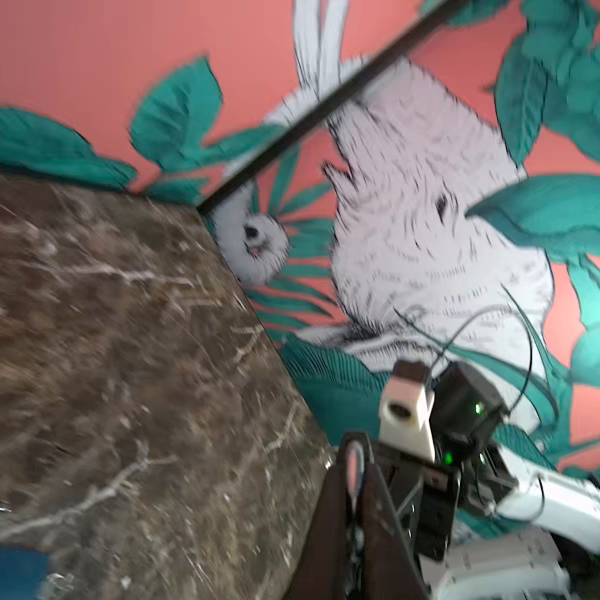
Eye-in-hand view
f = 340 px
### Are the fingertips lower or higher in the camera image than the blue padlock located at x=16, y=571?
In the camera image, the fingertips appear higher than the blue padlock located at x=16, y=571.

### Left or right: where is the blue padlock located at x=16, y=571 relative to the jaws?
Going by the photo, left.

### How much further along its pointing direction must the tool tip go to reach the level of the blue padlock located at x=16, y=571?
Around 3.0 inches to go.

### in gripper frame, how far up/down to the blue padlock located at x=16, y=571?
The gripper should go 7.9 inches down.

